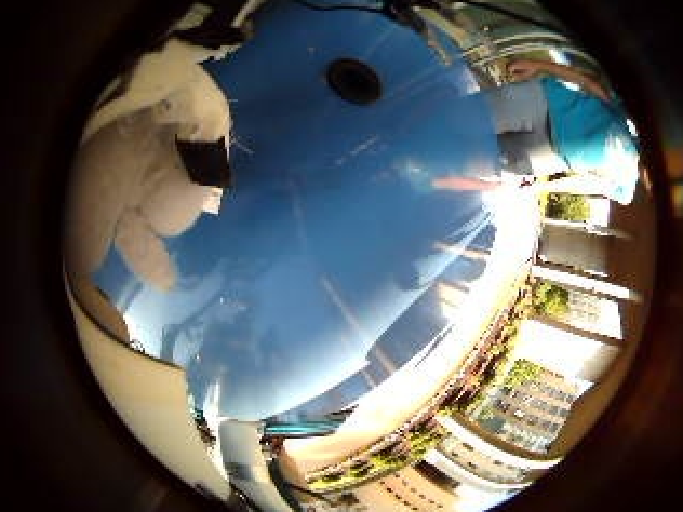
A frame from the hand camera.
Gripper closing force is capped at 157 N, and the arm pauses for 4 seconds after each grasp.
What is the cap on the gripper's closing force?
157 N
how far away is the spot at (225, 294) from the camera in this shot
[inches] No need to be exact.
5 in
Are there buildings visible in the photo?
Yes, outside at the lower right.
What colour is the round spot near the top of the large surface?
The round spot is black.
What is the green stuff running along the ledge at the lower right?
Plants
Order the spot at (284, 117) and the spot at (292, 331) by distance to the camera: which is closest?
The spot at (284, 117)
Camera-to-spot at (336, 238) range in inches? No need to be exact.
6 in
